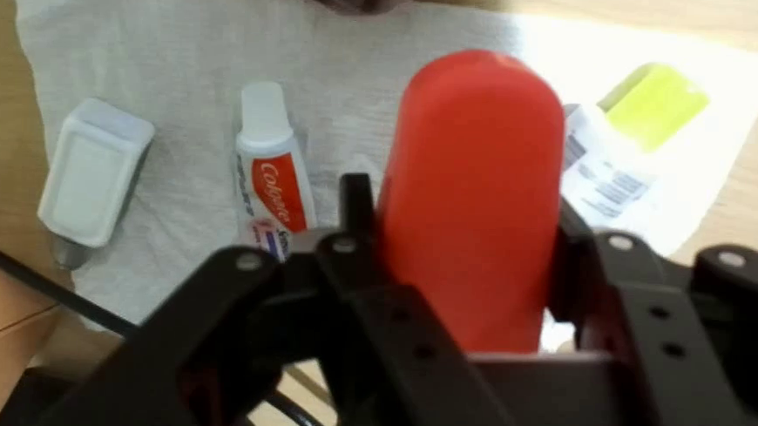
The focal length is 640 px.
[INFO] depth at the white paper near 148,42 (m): 0.248
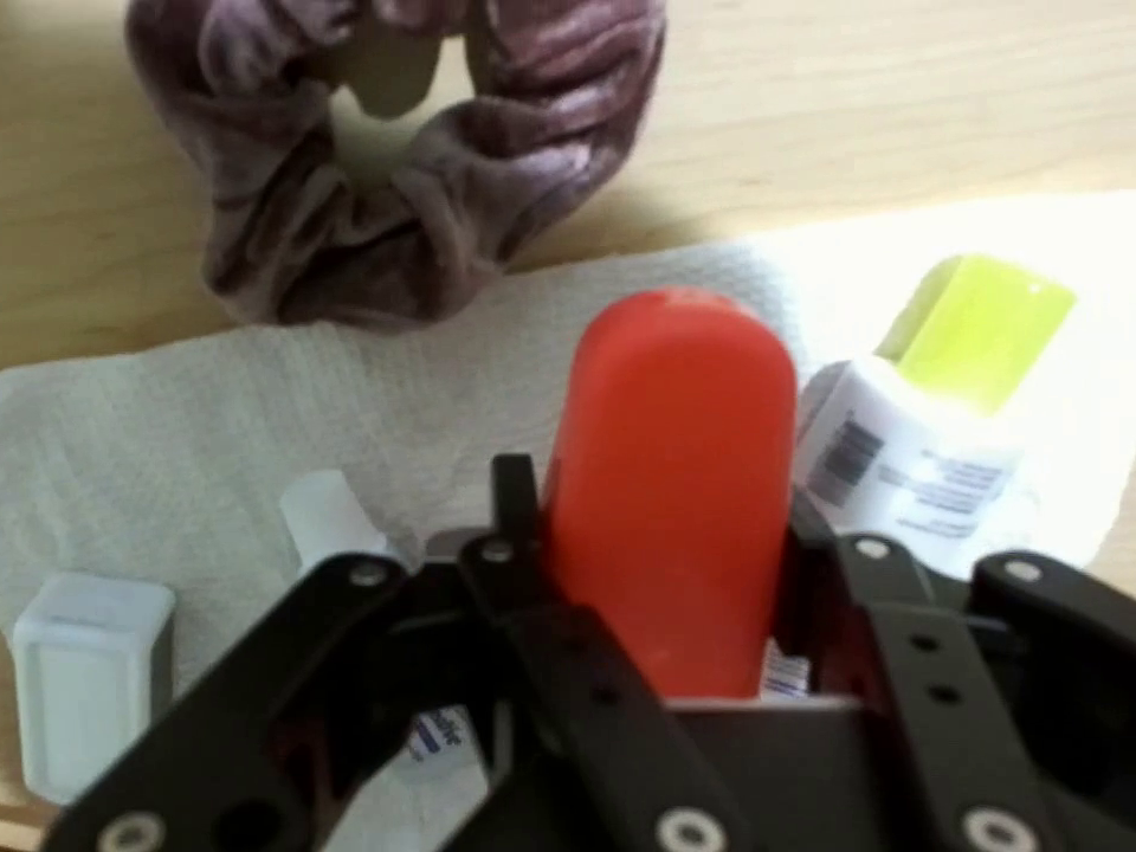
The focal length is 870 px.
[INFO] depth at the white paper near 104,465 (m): 0.205
